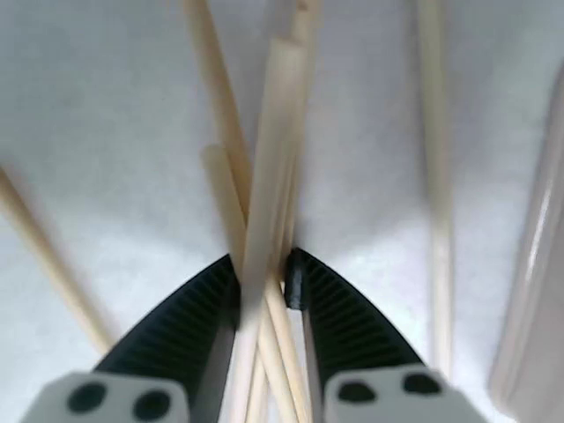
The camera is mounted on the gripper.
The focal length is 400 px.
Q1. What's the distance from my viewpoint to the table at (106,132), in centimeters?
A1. 10.8 centimeters, roughly.

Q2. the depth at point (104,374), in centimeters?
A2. Close to 7.8 centimeters.

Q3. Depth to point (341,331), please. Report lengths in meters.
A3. Point (341,331) sits about 0.097 meters away.

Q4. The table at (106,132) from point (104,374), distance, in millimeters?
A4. My estimate is 63 millimeters.

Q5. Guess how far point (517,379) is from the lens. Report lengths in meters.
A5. Around 0.152 meters.

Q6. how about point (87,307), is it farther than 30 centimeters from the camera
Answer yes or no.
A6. No.

